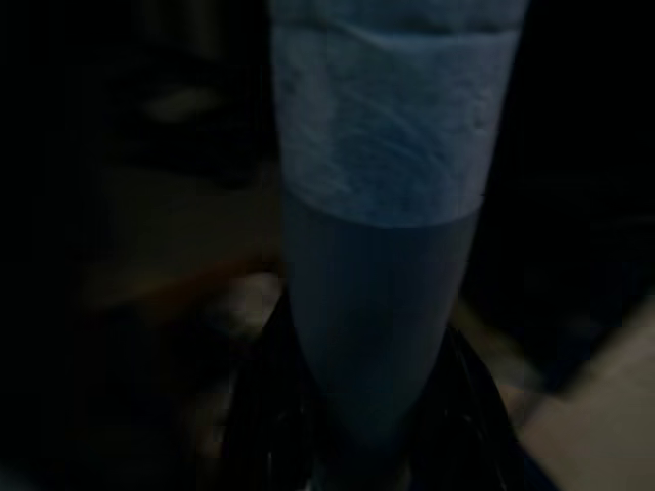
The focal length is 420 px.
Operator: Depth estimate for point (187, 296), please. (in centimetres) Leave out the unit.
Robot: 89
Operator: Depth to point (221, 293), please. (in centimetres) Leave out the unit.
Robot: 92
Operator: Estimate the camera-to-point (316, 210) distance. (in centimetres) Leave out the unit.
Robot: 5
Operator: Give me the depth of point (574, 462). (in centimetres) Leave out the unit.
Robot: 78
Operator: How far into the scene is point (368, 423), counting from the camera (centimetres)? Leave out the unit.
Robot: 7
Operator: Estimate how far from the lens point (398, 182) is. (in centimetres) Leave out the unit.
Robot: 5
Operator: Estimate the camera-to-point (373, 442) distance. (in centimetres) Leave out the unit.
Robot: 7
